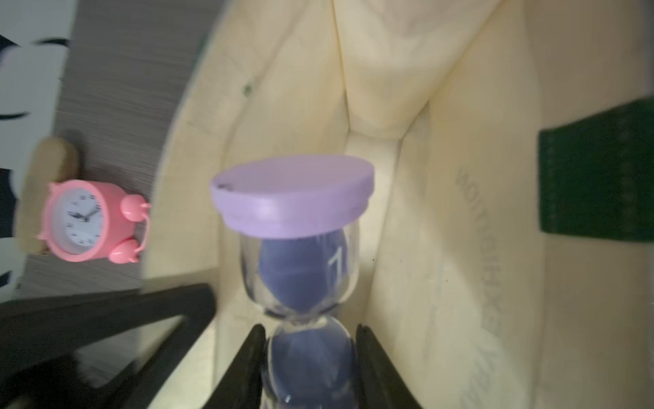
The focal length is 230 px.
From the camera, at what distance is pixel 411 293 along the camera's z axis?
0.196m

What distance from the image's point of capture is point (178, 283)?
0.353ft

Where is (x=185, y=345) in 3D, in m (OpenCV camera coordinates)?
(-0.060, 0.058, 0.102)

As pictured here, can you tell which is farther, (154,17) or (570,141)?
(154,17)

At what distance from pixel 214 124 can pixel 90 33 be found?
46.9 cm

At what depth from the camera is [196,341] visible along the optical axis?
0.106m

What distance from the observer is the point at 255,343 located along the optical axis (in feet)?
0.246

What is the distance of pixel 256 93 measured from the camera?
109mm

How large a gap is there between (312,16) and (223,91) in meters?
0.052

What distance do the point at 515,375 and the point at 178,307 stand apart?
15.3cm

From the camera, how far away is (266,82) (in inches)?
4.30

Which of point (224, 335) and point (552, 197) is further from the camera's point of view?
point (224, 335)

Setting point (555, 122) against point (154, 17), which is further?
point (154, 17)

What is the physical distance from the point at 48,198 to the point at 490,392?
1.689 ft

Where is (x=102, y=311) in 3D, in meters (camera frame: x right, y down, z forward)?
(-0.077, 0.035, 0.081)

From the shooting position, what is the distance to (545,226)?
90 millimetres

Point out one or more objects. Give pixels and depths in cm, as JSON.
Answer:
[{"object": "pink alarm clock", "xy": [88, 219], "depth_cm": 32.3}]

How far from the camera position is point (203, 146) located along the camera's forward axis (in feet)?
0.343
